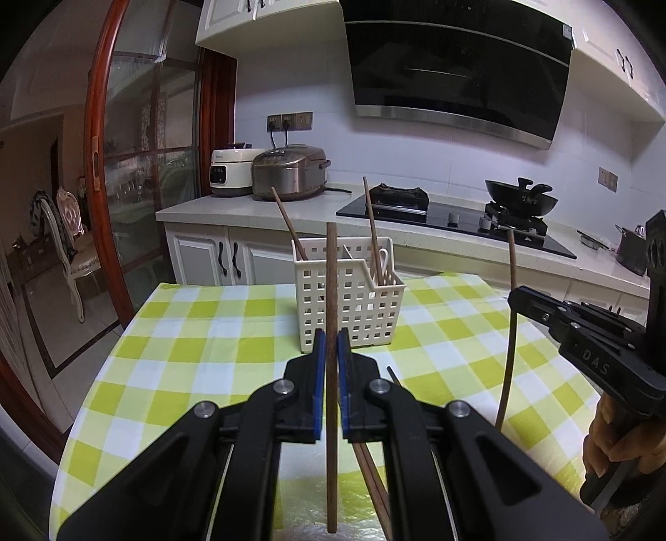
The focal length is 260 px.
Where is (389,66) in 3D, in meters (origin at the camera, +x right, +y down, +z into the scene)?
(0.224, -0.804, 0.734)

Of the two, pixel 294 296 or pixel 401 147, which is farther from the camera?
pixel 401 147

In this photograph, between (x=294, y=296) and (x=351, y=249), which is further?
(x=294, y=296)

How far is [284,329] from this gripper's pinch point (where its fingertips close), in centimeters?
29.9

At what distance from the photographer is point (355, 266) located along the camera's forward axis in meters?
0.309

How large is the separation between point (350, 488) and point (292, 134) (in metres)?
1.372

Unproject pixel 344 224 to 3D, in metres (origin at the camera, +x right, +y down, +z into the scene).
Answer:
(0.031, -0.131, 0.665)

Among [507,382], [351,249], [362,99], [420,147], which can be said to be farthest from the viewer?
[420,147]

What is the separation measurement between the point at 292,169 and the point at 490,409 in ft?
2.983

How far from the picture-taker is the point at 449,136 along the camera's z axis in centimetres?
95.6

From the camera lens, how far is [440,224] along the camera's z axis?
2.274 feet

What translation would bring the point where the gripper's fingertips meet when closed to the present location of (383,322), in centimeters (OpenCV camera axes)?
(7.5, 3.4, 23.0)

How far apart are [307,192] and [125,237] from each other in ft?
2.800

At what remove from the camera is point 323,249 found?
378 millimetres

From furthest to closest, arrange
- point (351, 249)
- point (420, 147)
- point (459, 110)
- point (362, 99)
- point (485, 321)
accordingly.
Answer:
1. point (420, 147)
2. point (362, 99)
3. point (459, 110)
4. point (485, 321)
5. point (351, 249)

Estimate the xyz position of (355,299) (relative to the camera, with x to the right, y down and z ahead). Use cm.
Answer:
(3.1, 3.3, 33.2)

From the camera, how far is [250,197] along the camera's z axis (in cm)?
104.1

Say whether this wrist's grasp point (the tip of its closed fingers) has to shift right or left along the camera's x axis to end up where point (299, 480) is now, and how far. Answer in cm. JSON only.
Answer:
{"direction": "left", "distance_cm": 3.2}

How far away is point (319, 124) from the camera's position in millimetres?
1114

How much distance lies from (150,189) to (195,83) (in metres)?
0.670

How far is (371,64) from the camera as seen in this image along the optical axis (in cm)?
74.7

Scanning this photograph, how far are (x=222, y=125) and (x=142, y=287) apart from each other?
3.224ft

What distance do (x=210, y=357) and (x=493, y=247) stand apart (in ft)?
2.157

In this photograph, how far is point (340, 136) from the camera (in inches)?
43.83

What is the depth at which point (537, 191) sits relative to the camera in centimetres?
51.7

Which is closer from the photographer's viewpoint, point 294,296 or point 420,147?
point 294,296

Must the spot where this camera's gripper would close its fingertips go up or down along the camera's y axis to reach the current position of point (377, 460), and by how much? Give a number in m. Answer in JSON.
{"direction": "down", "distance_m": 0.159}
